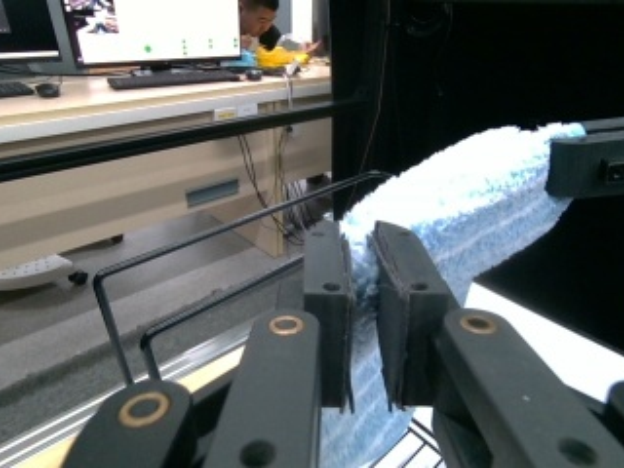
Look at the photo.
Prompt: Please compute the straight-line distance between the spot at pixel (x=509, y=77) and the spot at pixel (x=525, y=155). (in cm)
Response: 125 centimeters.

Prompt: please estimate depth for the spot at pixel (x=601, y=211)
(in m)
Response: 1.08 meters.

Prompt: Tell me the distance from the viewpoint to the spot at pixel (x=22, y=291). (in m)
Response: 1.61 meters.

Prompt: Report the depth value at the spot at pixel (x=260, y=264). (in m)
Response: 1.80 meters.

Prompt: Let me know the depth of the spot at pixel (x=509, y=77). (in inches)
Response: 48 inches.

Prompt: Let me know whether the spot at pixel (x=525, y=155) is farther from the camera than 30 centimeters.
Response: No.

